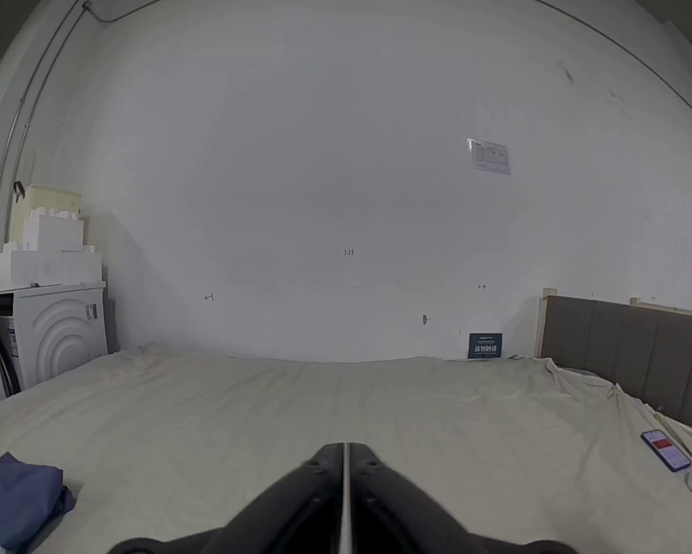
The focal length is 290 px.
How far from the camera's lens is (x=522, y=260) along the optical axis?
47.97 inches

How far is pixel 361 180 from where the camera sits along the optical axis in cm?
123.6

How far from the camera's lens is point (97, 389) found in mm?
628

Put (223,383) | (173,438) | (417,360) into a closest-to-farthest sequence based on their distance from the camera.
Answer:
(173,438), (223,383), (417,360)

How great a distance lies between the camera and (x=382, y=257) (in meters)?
1.231

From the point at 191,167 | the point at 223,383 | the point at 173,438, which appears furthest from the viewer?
the point at 191,167

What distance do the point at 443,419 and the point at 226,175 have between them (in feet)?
4.305

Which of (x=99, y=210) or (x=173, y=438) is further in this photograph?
(x=99, y=210)

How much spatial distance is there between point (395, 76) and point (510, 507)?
1652 millimetres

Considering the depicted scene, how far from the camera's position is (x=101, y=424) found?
455 millimetres

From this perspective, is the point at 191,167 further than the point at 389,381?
Yes

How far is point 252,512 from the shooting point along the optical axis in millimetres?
55

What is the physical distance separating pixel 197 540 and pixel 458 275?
129.7 centimetres

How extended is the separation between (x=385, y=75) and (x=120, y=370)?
5.698ft

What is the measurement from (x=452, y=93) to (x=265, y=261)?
123.3cm

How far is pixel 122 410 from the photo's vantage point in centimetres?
53.9

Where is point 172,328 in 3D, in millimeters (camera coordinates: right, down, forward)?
(-853, 230, 1241)

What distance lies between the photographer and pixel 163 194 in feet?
4.105

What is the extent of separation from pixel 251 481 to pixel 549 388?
2.914ft

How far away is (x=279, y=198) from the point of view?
1.241 metres

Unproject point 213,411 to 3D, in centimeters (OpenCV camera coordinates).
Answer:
(-33.3, 32.7, 61.7)

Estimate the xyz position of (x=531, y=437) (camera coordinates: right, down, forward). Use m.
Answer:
(0.421, 0.344, 0.491)
